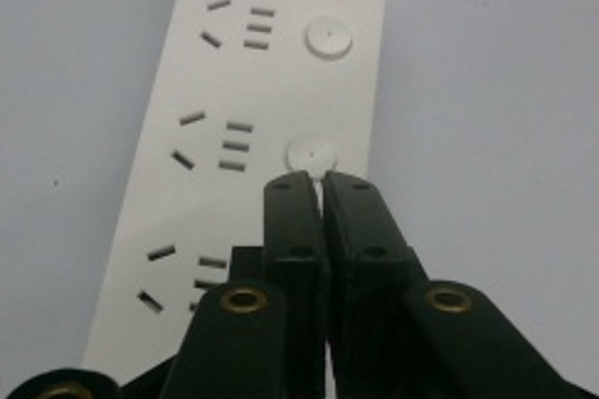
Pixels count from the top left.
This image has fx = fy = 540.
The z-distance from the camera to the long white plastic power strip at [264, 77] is 16 cm.
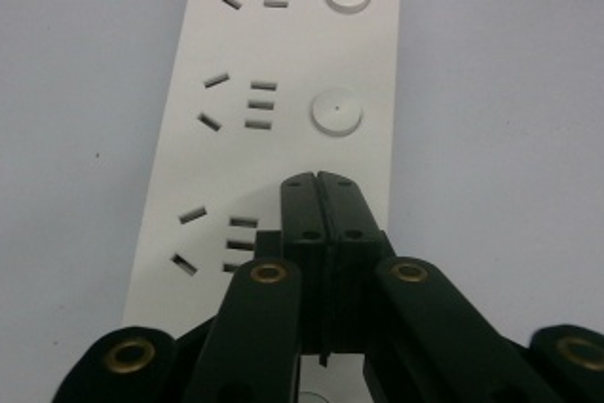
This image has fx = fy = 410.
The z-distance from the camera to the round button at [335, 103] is 12 cm.
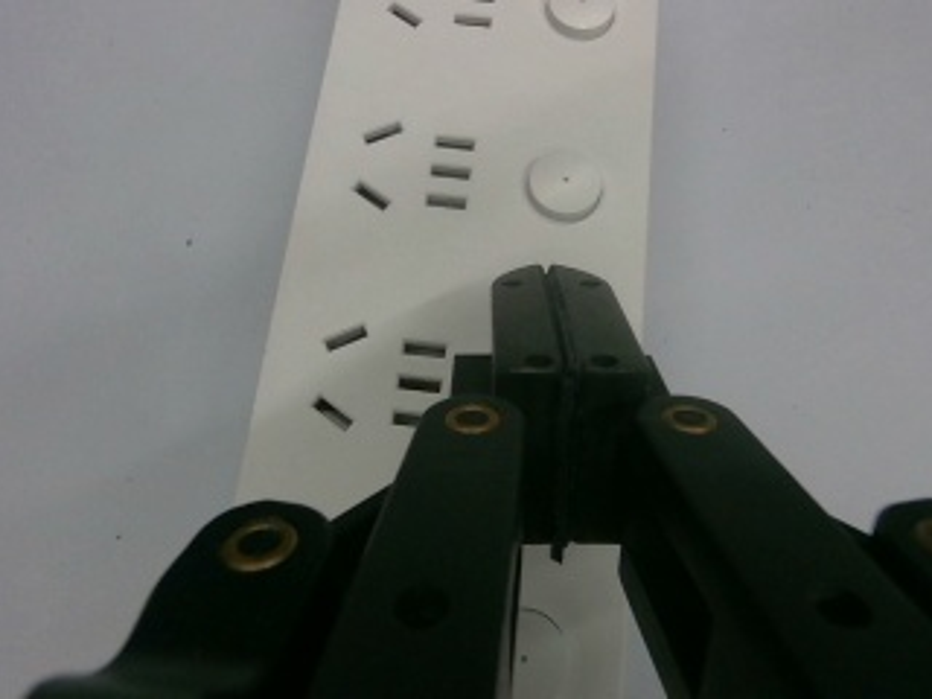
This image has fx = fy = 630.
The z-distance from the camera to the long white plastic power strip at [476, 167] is 12 cm.
